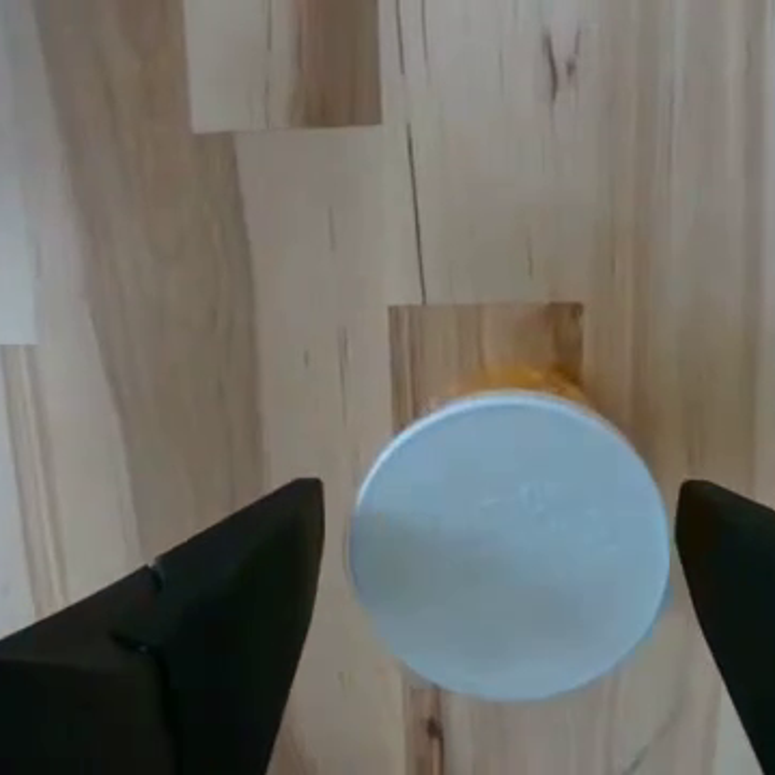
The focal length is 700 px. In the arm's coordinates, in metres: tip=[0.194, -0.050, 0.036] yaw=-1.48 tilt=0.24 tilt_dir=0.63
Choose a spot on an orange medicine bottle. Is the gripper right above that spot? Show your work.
Orange medicine bottle: at (509, 547)
Spot straight below the gripper: (514, 514)
Offset right in the image ~ -0.001 m
Offset up in the image ~ -0.002 m
Image right, in the arm's axes = (cos(yaw), sin(yaw)) = (cos(-1.48), sin(-1.48)) = (0.091, -0.996)
Image up, in the arm's axes = (-sin(yaw), cos(yaw)) = (0.996, 0.091)
Move = offset right * image right + offset up * image up = -0.001 * (0.091, -0.996) + (-0.002) * (0.996, 0.091) = (-0.002, 0.001) m
Target = tip + move = (0.194, -0.050) + (-0.002, 0.001) = (0.192, -0.049) m
Length of the move = sqrt((-0.002)**2 + 0.001**2) = 0.002 m
Lined up (within 0.02 m)? 0.002 < 0.02, so yes
